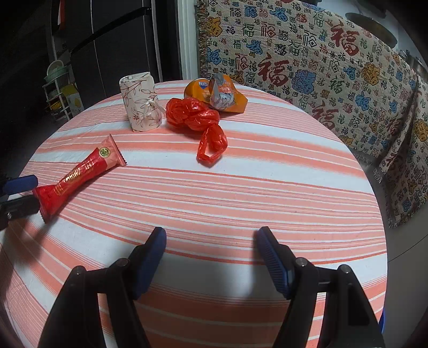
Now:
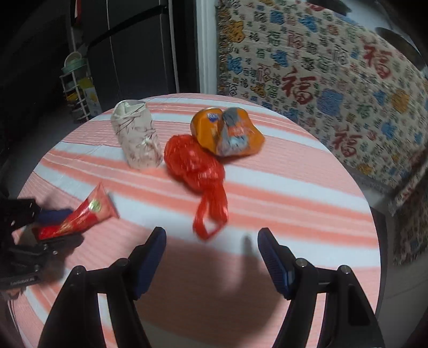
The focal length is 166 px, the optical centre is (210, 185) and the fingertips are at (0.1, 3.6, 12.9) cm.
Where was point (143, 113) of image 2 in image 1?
[148, 78]
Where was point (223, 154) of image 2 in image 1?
[215, 106]
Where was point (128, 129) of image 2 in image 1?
[135, 91]
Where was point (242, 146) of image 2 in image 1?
[229, 100]
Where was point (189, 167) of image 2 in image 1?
[191, 109]
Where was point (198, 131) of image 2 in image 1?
[192, 93]
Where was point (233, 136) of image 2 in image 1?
[222, 92]
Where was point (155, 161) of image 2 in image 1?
[156, 122]
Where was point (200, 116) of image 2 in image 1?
[192, 84]
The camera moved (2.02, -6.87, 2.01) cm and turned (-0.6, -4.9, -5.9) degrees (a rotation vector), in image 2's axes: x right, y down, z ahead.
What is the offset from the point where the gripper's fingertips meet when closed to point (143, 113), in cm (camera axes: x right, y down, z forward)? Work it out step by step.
In image 1: (148, 78)
Lens distortion: too large to triangulate
Depth by eye ≈ 15.2 cm
Right of the camera ≈ -7.0 cm
Down from the camera ≈ -7.6 cm
Offset = (right, down, depth) - fingertips = (-7.0, -7.6, 15.2) - (0.1, 3.6, 12.9) = (-7.1, -11.2, 2.3) cm
Between the fingers? no
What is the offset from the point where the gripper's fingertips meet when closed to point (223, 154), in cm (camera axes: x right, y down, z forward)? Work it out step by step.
In image 1: (215, 106)
Lens distortion: too large to triangulate
Depth by eye ≈ 17.1 cm
Right of the camera = (x - centre x) × depth / focal length = (223 - 210) × 17.1 / 166 = 1.3 cm
Down from the camera = (y - centre y) × depth / focal length = (154 - 185) × 17.1 / 166 = -3.2 cm
Offset = (right, down, depth) - fingertips = (1.3, -3.2, 17.1) - (0.1, 3.6, 12.9) = (1.2, -6.8, 4.2) cm
Between the fingers? no
